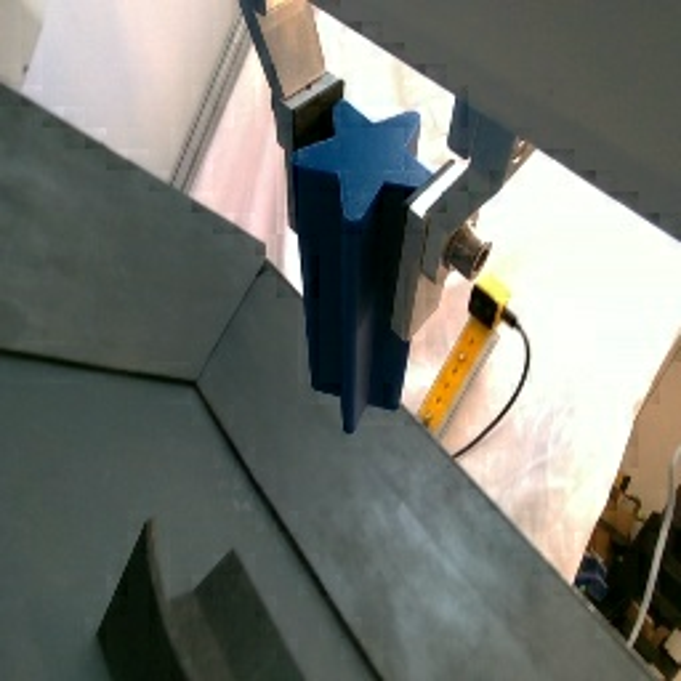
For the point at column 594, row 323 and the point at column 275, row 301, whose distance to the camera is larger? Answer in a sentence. Of the point at column 594, row 323 and the point at column 275, row 301, the more remote from the camera is the point at column 275, row 301.
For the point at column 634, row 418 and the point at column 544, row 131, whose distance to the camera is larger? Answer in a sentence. Of the point at column 634, row 418 and the point at column 544, row 131, the more remote from the camera is the point at column 634, row 418.
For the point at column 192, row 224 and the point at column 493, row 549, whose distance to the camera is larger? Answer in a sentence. Of the point at column 192, row 224 and the point at column 493, row 549, the more remote from the camera is the point at column 192, row 224.
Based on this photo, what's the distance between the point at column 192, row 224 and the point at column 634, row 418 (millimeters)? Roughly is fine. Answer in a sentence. A straight line from the point at column 192, row 224 to the point at column 634, row 418 would be 589 mm long.
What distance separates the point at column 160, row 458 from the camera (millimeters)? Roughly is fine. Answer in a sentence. The distance from the camera to the point at column 160, row 458 comes out to 444 mm.
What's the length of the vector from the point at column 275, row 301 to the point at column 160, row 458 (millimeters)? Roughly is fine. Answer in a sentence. Measured point to point, the point at column 275, row 301 and the point at column 160, row 458 are 285 mm apart.
